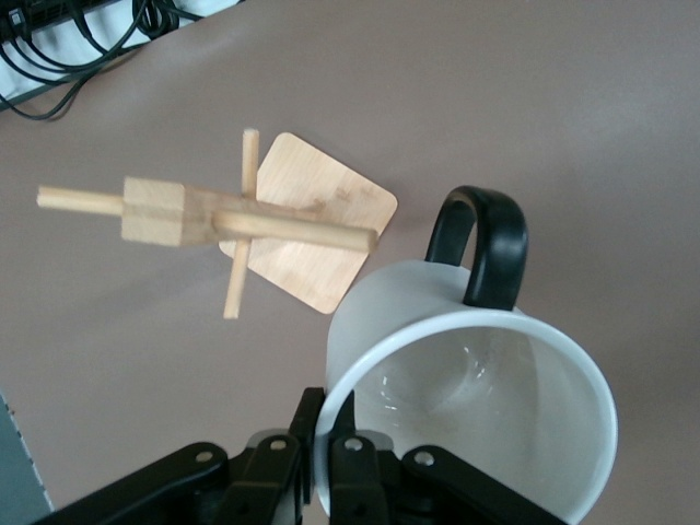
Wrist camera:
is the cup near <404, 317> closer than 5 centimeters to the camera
No.
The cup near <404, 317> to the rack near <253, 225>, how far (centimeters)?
About 8.9 centimeters apart.
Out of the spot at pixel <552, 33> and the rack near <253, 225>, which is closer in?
That's the rack near <253, 225>.
